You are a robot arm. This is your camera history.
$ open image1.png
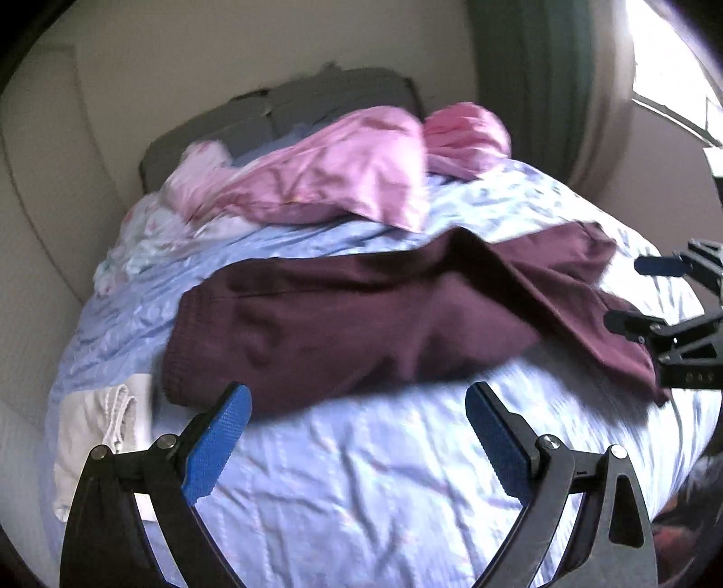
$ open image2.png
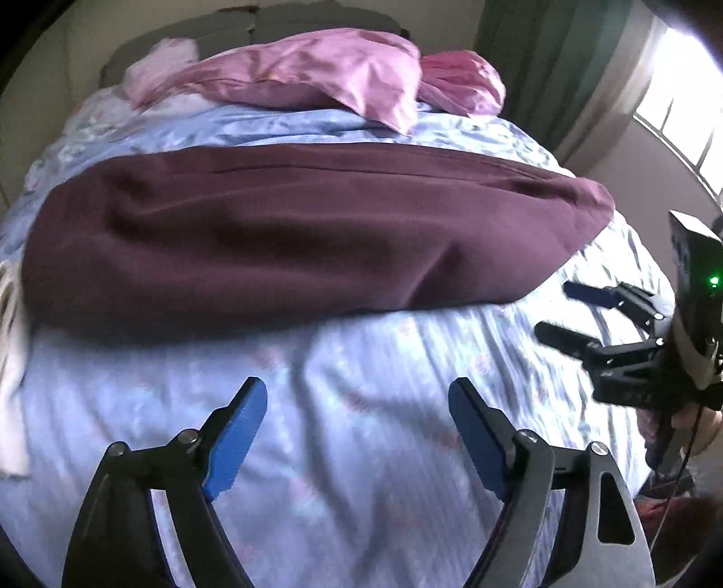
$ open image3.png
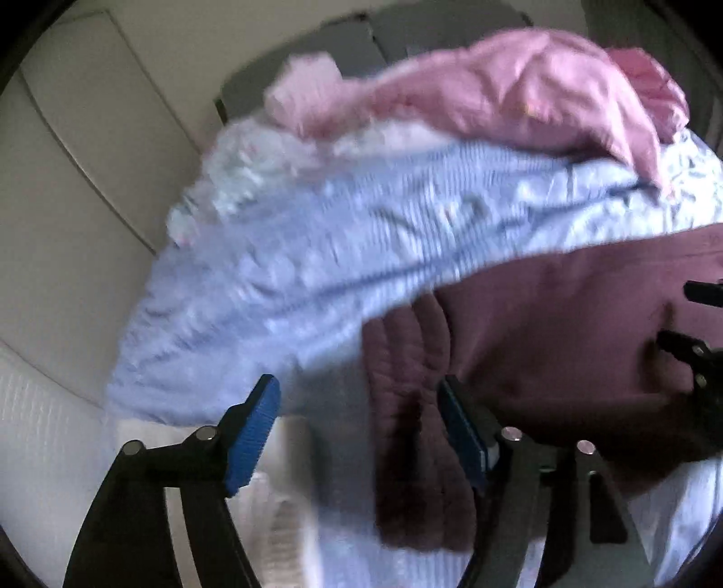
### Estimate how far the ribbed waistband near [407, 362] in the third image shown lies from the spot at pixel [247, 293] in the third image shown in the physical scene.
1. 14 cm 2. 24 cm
2

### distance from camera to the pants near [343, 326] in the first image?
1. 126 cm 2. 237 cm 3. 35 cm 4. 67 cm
3

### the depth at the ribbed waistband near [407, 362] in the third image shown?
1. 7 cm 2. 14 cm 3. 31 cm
2

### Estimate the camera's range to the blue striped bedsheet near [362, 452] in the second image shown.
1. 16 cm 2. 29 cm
1

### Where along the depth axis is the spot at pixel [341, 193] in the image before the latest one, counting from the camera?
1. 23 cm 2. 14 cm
1

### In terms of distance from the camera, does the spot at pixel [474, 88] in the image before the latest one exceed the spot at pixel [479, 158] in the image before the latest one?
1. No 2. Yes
2

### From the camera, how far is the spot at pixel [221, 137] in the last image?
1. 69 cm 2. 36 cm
1

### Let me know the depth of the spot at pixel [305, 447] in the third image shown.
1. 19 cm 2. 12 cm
1

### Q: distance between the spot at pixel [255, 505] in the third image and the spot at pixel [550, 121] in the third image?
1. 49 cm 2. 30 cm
1

